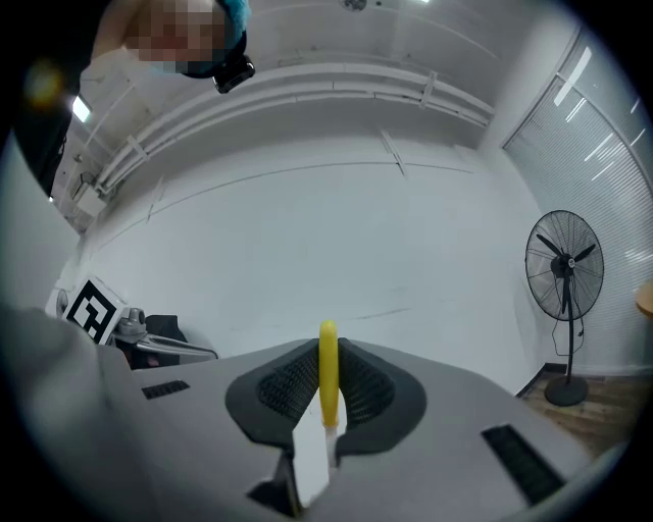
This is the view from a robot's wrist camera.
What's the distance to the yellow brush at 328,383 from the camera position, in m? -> About 0.085 m.
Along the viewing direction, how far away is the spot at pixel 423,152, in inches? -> About 47.4 in.
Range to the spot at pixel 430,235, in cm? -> About 91.6 cm.
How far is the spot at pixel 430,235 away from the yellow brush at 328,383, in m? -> About 1.097 m.
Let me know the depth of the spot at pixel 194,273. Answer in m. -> About 0.853 m.
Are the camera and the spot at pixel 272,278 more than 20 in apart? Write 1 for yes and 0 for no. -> 1
